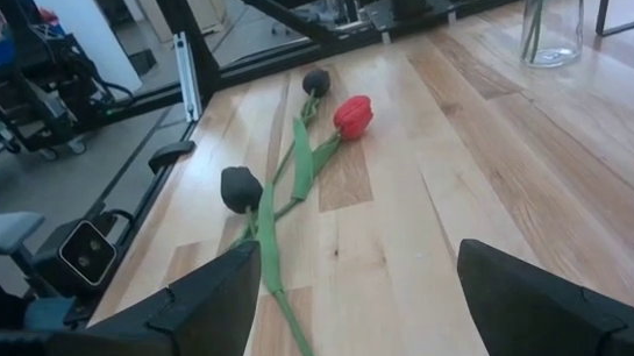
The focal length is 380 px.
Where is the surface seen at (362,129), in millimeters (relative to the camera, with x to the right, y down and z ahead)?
(46, -48, 382)

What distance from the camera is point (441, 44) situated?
0.54 meters

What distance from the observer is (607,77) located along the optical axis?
1.145 ft

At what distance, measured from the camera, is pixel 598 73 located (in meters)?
0.36

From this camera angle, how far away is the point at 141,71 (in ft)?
15.41

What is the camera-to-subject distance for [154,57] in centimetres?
499.2

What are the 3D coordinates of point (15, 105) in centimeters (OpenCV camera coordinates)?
(-241.5, -58.1, 306.7)

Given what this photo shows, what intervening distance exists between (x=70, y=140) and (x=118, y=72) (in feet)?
3.23

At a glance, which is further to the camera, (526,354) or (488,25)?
(488,25)

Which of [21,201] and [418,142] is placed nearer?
[418,142]

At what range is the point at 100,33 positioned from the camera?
11.860ft

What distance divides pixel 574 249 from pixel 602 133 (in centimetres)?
12.9

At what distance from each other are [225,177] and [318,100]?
8.07 inches

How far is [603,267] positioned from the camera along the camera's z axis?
7.91 inches

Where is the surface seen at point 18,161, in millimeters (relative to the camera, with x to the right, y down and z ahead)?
(-2792, -156, 3558)

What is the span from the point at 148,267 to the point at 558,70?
0.44 meters

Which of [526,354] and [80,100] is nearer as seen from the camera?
[526,354]

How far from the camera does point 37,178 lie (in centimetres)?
304.1

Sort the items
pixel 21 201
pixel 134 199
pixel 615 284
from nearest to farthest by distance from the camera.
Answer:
pixel 615 284 < pixel 134 199 < pixel 21 201

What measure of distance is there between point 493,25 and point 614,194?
388mm

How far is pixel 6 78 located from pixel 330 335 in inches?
143.03

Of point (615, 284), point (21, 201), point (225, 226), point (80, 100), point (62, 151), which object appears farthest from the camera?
point (62, 151)

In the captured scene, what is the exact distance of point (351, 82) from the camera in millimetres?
524
